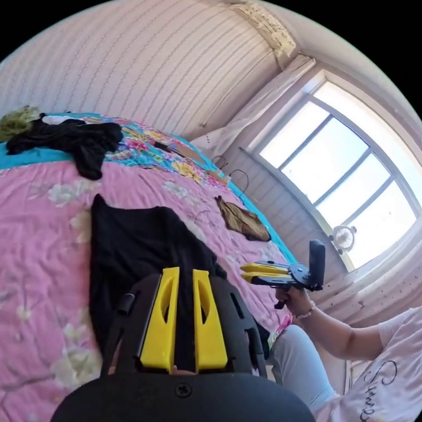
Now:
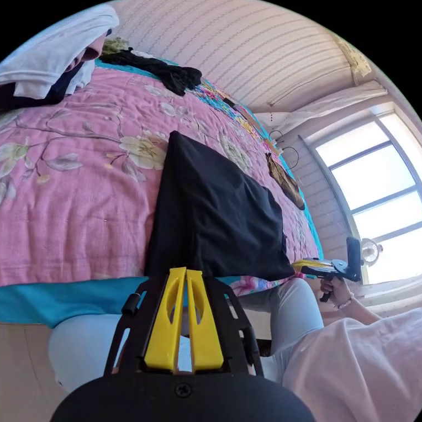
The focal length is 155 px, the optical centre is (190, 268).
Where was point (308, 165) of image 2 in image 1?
[257, 176]
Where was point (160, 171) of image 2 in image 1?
hidden
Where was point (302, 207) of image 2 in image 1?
[269, 236]
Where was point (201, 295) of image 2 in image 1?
moved
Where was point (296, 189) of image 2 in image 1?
[257, 221]
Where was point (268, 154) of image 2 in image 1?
[218, 198]
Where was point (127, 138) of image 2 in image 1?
[55, 359]
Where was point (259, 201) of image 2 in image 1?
hidden
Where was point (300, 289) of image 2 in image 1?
[291, 344]
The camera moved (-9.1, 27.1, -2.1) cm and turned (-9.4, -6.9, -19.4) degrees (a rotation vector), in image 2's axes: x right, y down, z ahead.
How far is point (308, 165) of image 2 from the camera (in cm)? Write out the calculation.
Same point in image 1: (257, 176)
Lens distortion: too large to triangulate
Estimated depth ≈ 134.2 cm
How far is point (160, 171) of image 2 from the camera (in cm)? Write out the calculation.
Same point in image 1: hidden, so can't triangulate
Estimated depth ≈ 24.4 cm
